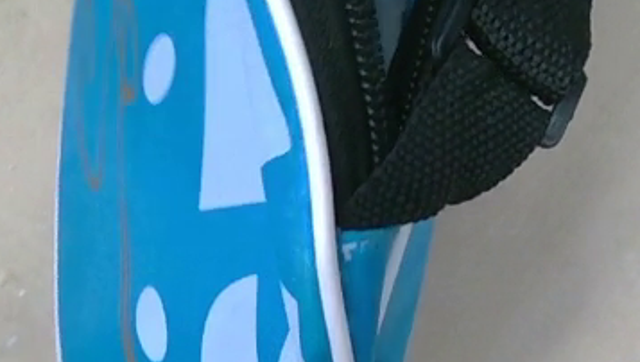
pixel [15, 275] observed depth: 32.9 cm
pixel [562, 47] camera distance: 12.8 cm
pixel [119, 318] depth value: 23.4 cm
pixel [25, 278] depth: 32.8 cm
depth reading for pixel [554, 269]: 28.0 cm
which farther pixel [536, 192] or pixel [323, 361]: pixel [536, 192]
point-to-point distance pixel [25, 278]–pixel [119, 318]: 11.2 cm
